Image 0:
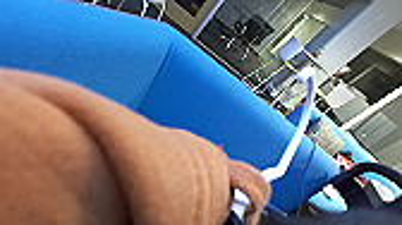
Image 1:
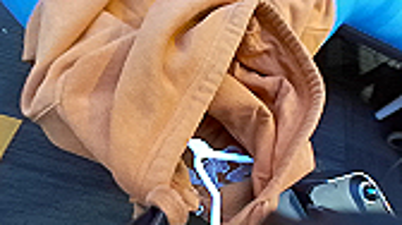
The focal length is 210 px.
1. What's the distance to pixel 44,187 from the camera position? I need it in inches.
24.7 inches
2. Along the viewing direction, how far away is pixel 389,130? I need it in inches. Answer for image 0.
142.5 inches
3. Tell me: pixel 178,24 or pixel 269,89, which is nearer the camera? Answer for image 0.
pixel 178,24
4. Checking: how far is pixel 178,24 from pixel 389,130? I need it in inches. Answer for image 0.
154.7 inches
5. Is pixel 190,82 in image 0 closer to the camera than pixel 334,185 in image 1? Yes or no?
no
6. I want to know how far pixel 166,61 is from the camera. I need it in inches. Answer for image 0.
28.7 inches
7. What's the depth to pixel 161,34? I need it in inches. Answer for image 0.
25.9 inches
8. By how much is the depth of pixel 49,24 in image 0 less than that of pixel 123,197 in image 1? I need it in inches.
11.6 inches
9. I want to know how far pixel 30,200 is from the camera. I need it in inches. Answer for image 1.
24.0 inches
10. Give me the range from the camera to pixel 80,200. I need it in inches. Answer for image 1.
25.4 inches
